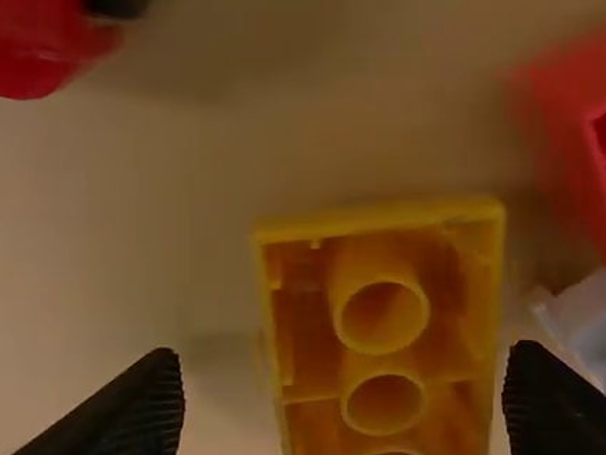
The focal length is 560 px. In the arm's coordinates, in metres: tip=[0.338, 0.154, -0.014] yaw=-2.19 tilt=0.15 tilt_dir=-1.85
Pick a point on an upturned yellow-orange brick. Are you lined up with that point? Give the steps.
Upturned yellow-orange brick: at (384, 408)
Where the gripper would land: (346, 376)
Gap right in the picture ~ 0.004 m
Gap up in the picture ~ 0.003 m
Picture right, in the arm's axes = (cos(yaw), sin(yaw)) = (cos(-2.19), sin(-2.19)) = (-0.580, -0.814)
Picture up, in the arm's axes = (-sin(yaw), cos(yaw)) = (0.814, -0.580)
Move = gap right * picture right + gap up * picture up = 0.004 * (-0.580, -0.814) + 0.003 * (0.814, -0.580) = (0.000, -0.005) m
Target = tip + move = (0.338, 0.154) + (0.000, -0.005) = (0.338, 0.149) m
Length of the move = sqrt(0.000**2 + (-0.005)**2) = 0.005 m
Lined up (within 0.02 m)? 0.005 < 0.02, so yes
